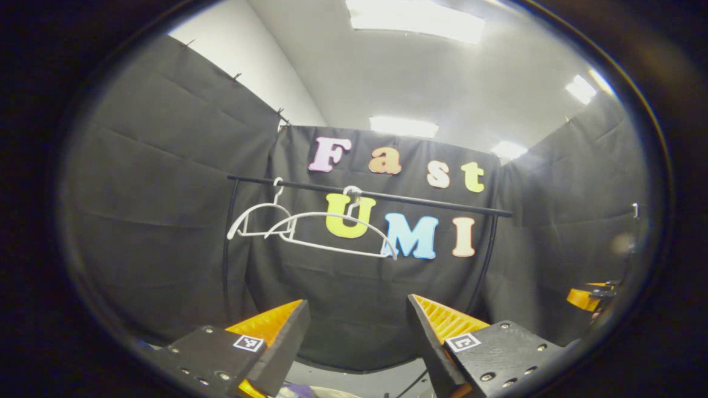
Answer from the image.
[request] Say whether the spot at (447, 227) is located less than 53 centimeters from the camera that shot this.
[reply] Nope.
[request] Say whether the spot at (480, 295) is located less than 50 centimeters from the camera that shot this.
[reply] Nope.
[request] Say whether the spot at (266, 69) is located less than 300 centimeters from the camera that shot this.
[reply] Yep.
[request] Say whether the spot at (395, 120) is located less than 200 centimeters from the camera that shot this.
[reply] Nope.
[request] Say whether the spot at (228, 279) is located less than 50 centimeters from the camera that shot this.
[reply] Nope.
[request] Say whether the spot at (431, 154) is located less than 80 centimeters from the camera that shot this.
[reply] Nope.
